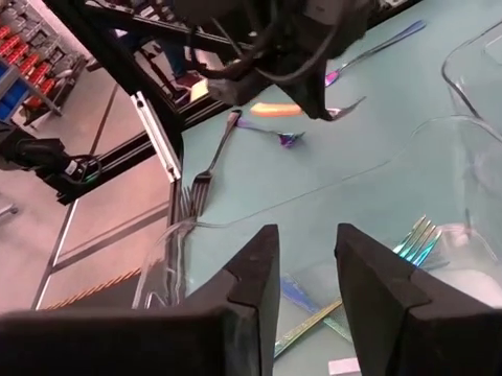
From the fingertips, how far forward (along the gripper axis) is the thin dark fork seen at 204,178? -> 34.6 cm or so.
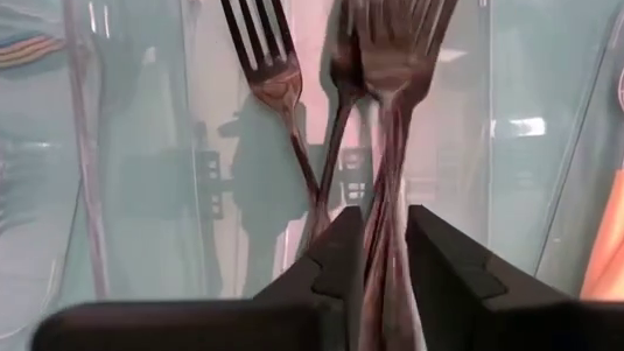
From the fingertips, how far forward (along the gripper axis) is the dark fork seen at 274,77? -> 8.5 cm or so.
